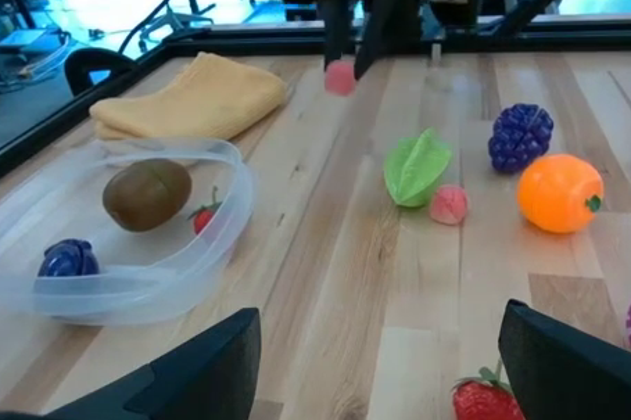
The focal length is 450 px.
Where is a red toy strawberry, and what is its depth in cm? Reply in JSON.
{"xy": [487, 408], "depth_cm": 19.6}
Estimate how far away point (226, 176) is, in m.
0.414
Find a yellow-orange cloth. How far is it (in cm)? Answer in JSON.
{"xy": [222, 94], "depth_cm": 49.5}
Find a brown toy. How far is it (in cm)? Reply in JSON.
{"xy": [147, 191], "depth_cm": 32.0}
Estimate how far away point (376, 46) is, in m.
0.366
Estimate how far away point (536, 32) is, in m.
0.609
